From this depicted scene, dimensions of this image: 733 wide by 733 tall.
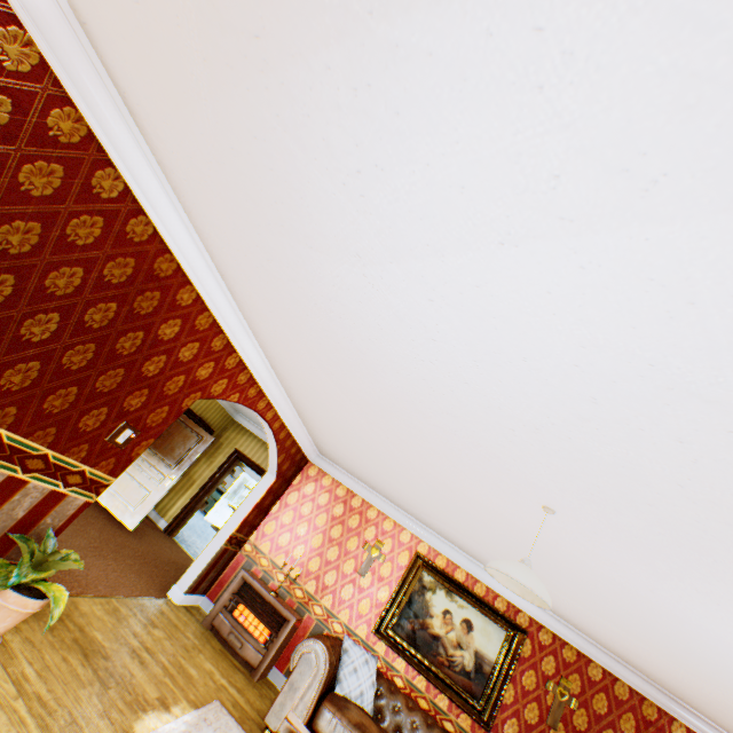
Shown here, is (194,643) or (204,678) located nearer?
(204,678)

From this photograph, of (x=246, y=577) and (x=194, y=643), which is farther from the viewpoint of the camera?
(x=246, y=577)

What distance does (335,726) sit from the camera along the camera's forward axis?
4.16 m

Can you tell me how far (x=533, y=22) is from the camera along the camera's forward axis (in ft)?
3.01

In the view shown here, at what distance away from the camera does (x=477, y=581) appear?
6074mm

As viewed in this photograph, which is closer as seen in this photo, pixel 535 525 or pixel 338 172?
pixel 338 172

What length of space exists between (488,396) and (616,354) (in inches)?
33.9

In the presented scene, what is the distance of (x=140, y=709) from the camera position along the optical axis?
323 centimetres

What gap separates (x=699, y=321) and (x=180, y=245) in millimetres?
3337

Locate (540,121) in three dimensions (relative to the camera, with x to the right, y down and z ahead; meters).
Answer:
(0.50, -0.71, 1.06)

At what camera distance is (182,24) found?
156 centimetres

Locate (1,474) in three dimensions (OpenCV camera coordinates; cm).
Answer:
(-272, 81, 274)

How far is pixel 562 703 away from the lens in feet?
16.9

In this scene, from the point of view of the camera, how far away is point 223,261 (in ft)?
10.3

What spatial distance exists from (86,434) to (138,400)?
1.55 feet

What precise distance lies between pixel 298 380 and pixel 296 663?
11.4 feet

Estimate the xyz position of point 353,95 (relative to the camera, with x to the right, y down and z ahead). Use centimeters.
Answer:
(-5, -99, 134)

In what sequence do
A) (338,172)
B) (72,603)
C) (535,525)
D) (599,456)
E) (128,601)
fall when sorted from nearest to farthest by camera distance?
(338,172)
(599,456)
(535,525)
(72,603)
(128,601)

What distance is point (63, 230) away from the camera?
2.39 m

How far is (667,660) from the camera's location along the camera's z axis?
13.4ft

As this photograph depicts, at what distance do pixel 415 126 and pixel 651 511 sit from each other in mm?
2438

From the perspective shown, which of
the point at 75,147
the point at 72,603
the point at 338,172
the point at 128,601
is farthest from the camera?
the point at 128,601

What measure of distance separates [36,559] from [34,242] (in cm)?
239
